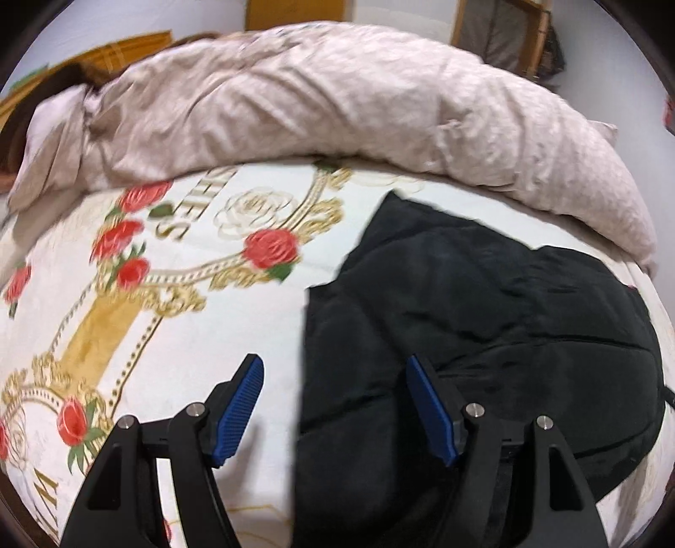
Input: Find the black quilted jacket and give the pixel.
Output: (485, 337)
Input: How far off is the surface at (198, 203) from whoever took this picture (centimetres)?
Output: 31.6 cm
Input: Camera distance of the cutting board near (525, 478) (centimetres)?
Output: I can't spot any cutting board.
